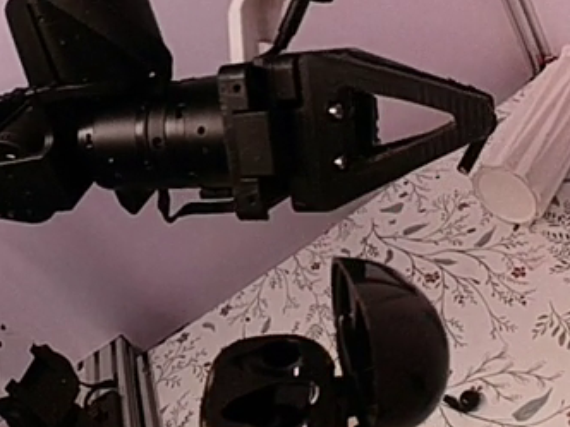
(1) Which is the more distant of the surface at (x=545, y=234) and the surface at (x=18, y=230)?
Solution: the surface at (x=18, y=230)
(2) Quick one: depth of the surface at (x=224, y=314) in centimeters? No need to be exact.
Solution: 70 centimeters
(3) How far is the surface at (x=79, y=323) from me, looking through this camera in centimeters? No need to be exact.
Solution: 76 centimeters
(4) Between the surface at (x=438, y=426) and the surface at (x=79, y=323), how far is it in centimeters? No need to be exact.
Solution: 53 centimeters
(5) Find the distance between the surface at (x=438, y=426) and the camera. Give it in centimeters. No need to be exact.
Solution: 42 centimeters
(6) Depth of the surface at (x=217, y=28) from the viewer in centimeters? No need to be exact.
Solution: 68 centimeters
